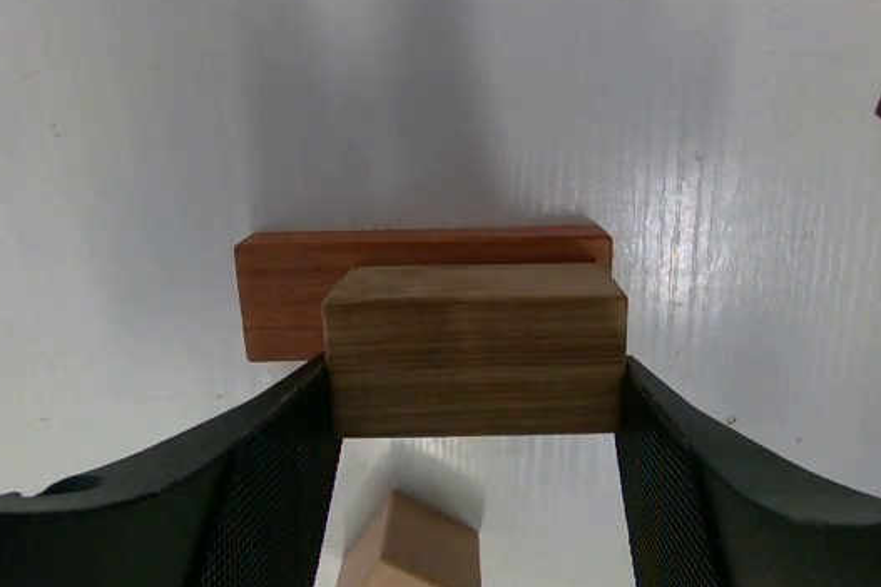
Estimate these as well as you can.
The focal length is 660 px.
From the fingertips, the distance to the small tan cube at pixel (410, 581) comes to 2.4 in.
